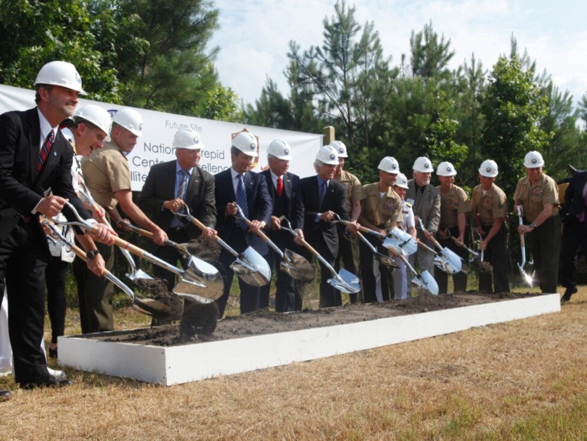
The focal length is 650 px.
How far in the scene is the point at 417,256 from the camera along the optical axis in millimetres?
9399

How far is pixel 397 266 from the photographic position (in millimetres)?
8169

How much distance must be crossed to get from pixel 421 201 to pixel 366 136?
7896 mm

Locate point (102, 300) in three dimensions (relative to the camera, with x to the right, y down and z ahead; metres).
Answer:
(-1.61, 0.68, 5.47)

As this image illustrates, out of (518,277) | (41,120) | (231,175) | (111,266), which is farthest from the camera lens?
(518,277)

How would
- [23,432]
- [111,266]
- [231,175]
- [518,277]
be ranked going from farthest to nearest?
[518,277] > [231,175] > [111,266] > [23,432]

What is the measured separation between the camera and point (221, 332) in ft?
16.6

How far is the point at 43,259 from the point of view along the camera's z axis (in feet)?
13.7

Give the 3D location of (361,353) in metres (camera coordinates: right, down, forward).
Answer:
(0.55, 1.09, 5.30)

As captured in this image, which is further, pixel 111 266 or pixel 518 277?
pixel 518 277

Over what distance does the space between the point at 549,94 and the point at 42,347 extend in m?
17.5

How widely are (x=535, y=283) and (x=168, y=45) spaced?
814cm

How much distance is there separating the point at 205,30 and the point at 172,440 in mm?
11140

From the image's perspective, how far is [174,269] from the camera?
4679mm

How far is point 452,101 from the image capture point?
1597 centimetres

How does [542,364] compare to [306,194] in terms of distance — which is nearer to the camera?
[542,364]

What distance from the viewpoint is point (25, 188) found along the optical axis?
12.4ft

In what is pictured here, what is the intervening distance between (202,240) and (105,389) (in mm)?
1970

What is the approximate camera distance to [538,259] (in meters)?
9.42

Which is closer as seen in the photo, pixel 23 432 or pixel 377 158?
pixel 23 432

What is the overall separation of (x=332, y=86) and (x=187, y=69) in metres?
5.32

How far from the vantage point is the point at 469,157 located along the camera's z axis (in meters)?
16.5

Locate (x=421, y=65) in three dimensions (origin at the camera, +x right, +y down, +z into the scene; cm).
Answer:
(356, -429, 1797)
